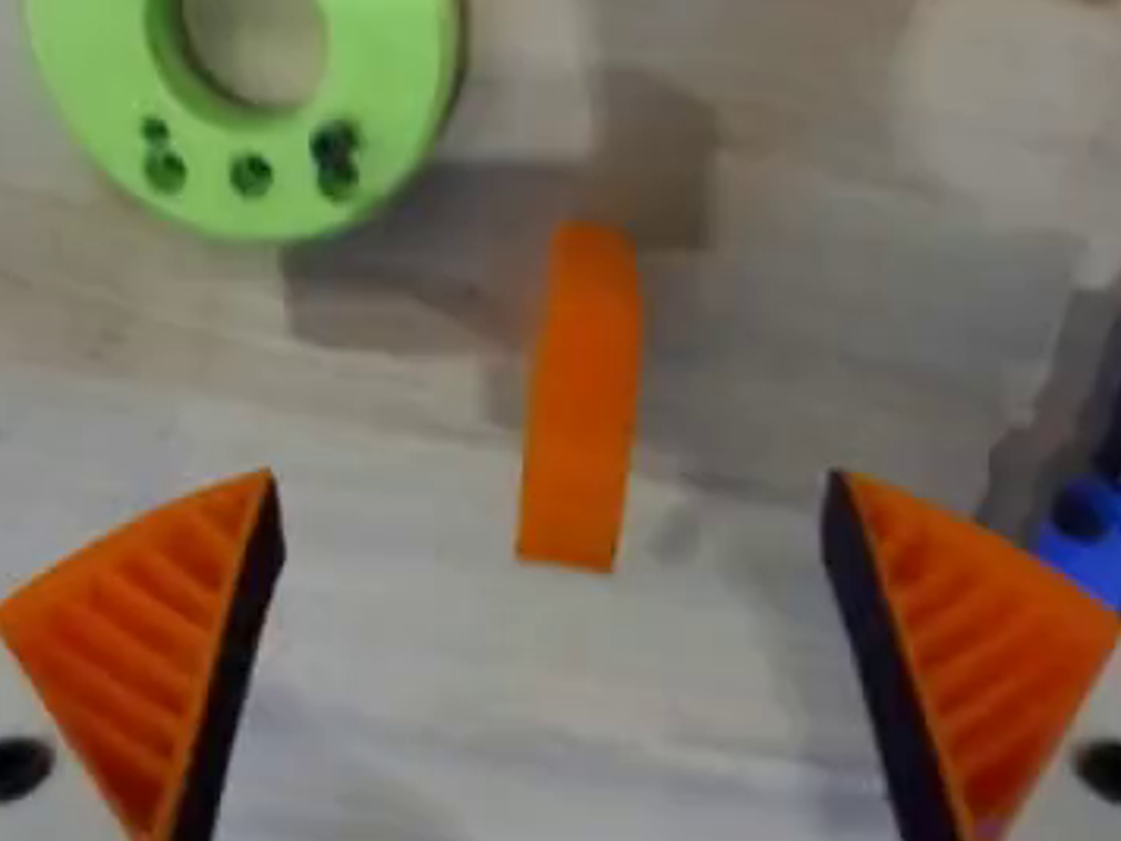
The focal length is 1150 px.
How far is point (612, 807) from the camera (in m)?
0.377
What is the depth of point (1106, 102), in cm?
26.1
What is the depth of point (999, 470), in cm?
31.0
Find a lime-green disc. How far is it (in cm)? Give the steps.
Location: (259, 174)
Opposite edges: (45, 80), (455, 80)
Span in pixels = 455 - 45 = 410 px
Physical span ~ 8.6 cm
Distance = focal length * physical span / span in pixels = 1150 * 8.6 / 410 = 24.1 cm
